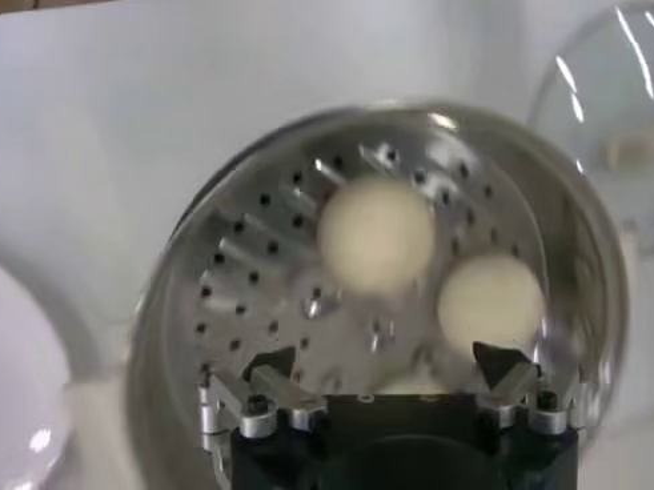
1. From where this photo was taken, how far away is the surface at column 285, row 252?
0.285 m, roughly.
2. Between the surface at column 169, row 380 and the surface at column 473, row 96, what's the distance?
Around 0.376 m.
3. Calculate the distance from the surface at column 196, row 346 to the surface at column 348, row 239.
~0.121 m
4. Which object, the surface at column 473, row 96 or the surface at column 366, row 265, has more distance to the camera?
The surface at column 473, row 96 is more distant.
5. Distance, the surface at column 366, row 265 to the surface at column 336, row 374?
Estimated: 0.099 m.
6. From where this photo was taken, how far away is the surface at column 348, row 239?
The surface at column 348, row 239 sits about 0.262 m away.
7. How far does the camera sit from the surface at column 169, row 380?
Estimated at 0.283 m.
